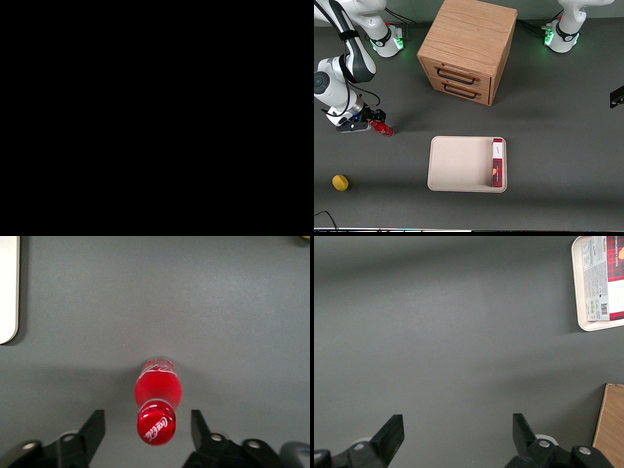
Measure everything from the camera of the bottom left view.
How far does the hand need to go straight ahead to be even with the tray @ <7, 289>?
A: 30.2 centimetres
B: 15.7 centimetres
Answer: B
Determine whether the bottle @ <156, 396> is within 4.8 centimetres of the end-effector fingertips.
A: No
B: Yes
Answer: B
how do i move the hand so it points straight at the tray @ <7, 289>, left/right and up/down
A: left: 22.9 centimetres, up: 13.4 centimetres
B: right: 22.9 centimetres, up: 13.4 centimetres
C: right: 22.9 centimetres, down: 13.4 centimetres
D: left: 22.9 centimetres, down: 13.4 centimetres
Answer: A
